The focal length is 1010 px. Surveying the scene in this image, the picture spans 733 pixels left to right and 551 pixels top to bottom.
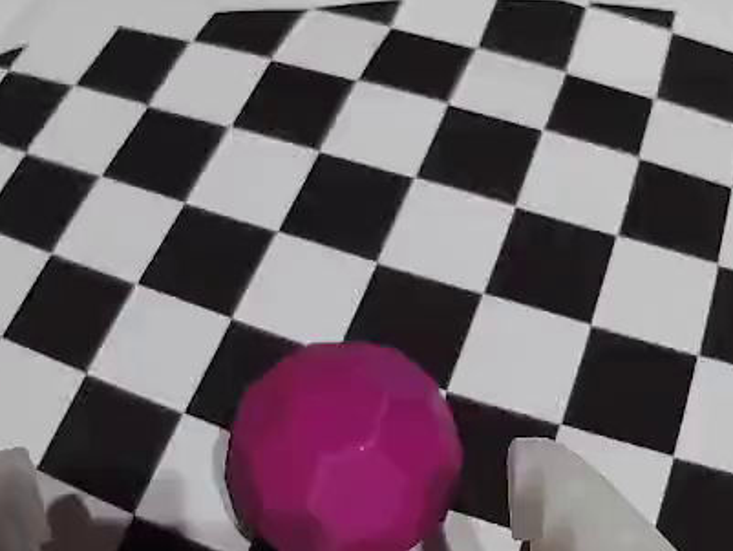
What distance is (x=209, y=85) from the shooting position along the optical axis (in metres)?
0.21

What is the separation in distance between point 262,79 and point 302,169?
27 millimetres

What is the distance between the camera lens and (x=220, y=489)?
0.526 ft

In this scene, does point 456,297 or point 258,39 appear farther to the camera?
point 258,39

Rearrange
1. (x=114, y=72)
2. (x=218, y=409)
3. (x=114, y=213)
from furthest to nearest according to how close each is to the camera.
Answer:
1. (x=114, y=72)
2. (x=114, y=213)
3. (x=218, y=409)

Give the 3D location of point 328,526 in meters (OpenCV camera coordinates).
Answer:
(-0.005, 0.033, 0.130)

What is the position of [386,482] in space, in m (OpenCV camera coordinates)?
(0.003, 0.027, 0.131)

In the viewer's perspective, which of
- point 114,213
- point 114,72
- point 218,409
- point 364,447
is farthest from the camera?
point 114,72

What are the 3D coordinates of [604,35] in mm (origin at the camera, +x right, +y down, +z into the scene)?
(52, -54, 213)

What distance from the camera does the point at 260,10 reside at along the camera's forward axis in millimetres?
222

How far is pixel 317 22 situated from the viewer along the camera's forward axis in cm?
21.8

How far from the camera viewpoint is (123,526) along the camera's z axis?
157mm

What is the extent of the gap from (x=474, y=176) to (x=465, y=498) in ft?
0.21

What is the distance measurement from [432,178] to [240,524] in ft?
0.25

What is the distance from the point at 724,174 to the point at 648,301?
3.6 cm

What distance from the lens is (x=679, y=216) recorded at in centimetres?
18.5

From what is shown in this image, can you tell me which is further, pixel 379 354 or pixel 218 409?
pixel 218 409

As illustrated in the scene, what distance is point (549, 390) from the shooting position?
0.549 ft

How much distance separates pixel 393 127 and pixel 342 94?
0.01 m

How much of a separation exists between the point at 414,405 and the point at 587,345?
47 mm

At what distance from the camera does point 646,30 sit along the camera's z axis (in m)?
0.21

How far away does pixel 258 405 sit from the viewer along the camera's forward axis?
0.14 metres

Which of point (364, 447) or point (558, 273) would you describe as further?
point (558, 273)
